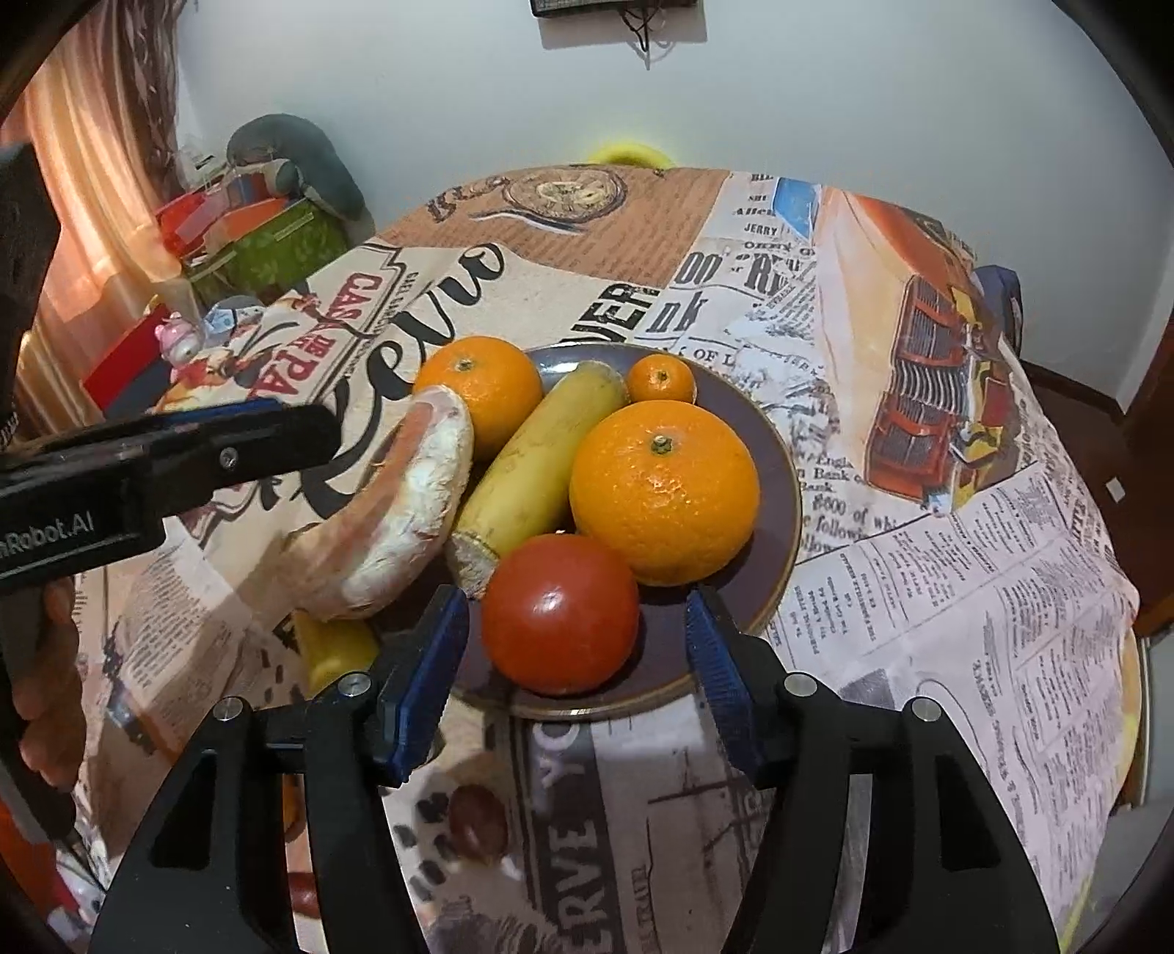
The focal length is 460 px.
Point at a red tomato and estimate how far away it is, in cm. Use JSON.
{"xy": [562, 613], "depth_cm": 11.7}
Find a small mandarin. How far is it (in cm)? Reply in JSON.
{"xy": [661, 379], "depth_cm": 20.1}
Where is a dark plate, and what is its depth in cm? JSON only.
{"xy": [778, 470], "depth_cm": 17.7}
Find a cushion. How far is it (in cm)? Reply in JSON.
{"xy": [317, 157], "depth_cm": 96.7}
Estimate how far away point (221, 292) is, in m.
1.03
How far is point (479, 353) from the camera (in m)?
0.20
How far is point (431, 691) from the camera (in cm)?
8.2
